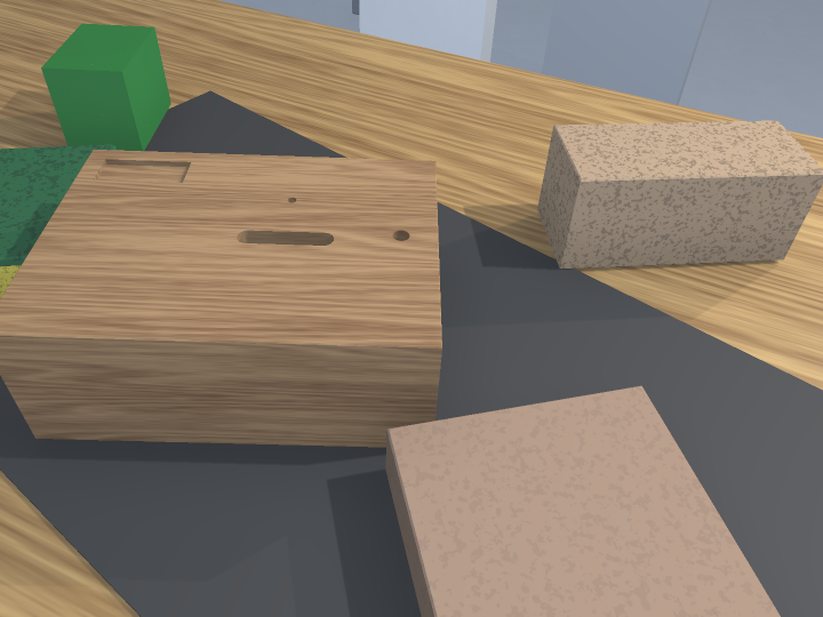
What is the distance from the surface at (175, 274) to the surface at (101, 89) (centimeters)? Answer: approximately 22.9 centimeters
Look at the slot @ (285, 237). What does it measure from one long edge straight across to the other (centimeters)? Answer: approximately 1.0 centimeters
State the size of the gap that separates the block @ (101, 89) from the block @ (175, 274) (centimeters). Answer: approximately 10.8 centimeters
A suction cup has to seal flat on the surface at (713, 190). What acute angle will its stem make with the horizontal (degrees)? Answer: approximately 0 degrees
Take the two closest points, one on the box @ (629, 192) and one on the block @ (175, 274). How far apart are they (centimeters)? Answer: approximately 7.6 centimeters
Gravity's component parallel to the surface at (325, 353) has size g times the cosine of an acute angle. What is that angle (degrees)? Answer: approximately 0 degrees
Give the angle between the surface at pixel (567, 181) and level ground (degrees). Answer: approximately 90 degrees
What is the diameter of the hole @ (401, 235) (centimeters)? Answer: approximately 0.8 centimeters
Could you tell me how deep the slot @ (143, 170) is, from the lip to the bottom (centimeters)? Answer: approximately 0.3 centimeters
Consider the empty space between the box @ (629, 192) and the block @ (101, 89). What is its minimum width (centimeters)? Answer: approximately 27.4 centimeters
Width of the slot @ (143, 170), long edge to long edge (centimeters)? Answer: approximately 1.9 centimeters
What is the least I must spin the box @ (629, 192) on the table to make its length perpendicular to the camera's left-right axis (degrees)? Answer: approximately 82 degrees
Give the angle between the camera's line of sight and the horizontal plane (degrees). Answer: approximately 44 degrees
